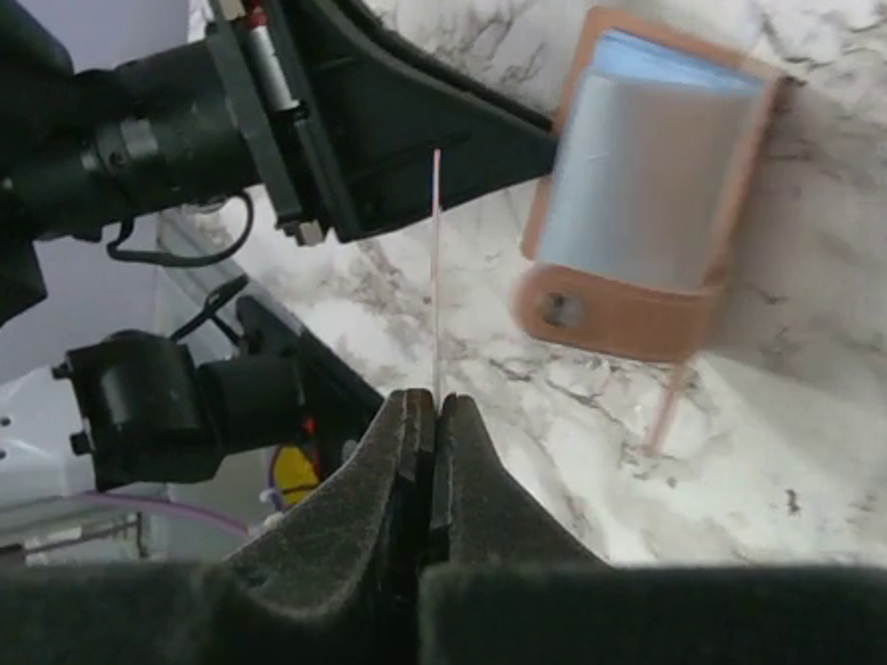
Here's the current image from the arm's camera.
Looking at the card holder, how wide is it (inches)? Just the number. 2.4
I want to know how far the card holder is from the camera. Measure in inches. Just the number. 10.8
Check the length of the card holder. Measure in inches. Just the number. 4.4
